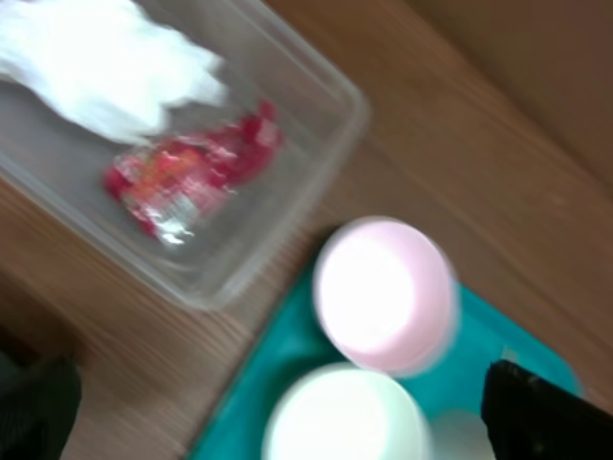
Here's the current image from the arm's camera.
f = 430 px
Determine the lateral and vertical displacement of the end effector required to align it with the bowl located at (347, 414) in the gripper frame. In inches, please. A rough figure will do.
Right by 2 inches; down by 8 inches
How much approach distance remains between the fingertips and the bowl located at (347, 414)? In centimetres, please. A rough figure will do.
16 centimetres
